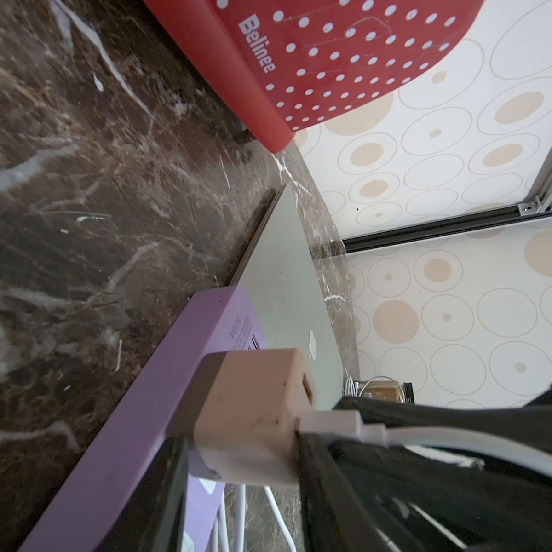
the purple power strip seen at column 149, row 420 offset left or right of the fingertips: 3.4 cm to the left.
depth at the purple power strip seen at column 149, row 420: 11.7 cm.
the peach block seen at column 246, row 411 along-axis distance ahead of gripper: 1.0 cm.
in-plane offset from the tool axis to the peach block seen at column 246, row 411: 0.2 cm to the right; 0.4 cm up.
